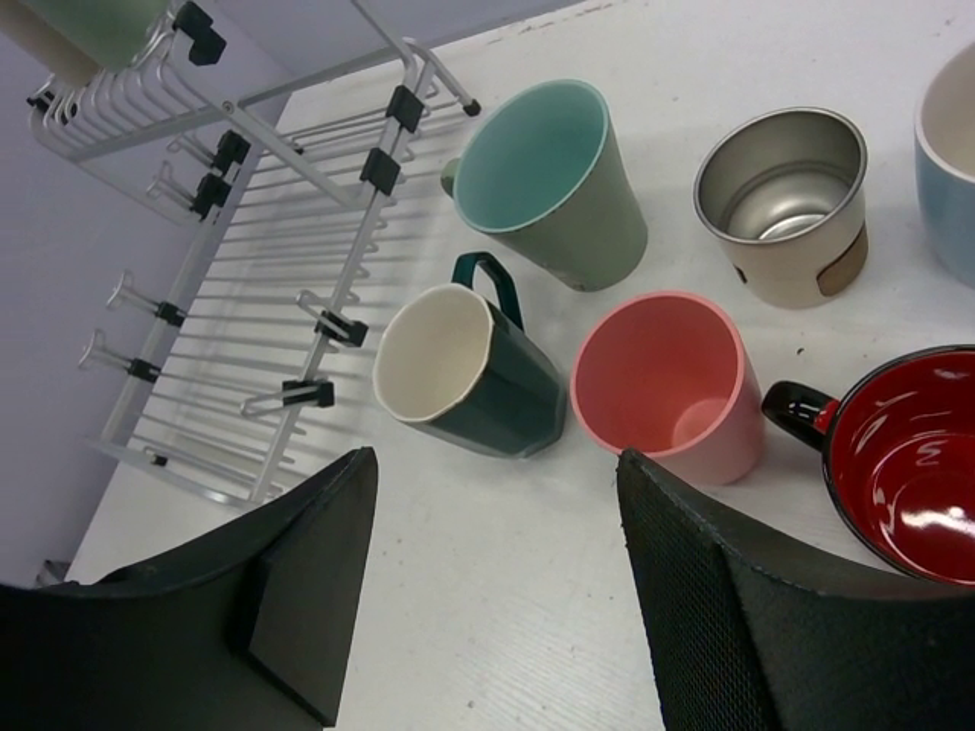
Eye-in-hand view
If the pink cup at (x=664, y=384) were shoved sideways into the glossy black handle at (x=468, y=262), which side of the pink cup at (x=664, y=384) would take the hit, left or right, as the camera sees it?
Left.
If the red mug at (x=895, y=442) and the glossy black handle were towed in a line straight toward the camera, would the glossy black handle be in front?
No.
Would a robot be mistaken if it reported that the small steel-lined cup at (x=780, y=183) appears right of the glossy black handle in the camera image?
No.
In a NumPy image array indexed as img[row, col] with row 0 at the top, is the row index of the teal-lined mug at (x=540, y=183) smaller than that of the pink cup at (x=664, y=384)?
Yes.
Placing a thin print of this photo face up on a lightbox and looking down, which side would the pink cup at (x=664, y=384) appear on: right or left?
Right.
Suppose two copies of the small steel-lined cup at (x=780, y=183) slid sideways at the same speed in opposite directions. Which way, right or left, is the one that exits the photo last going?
Left.
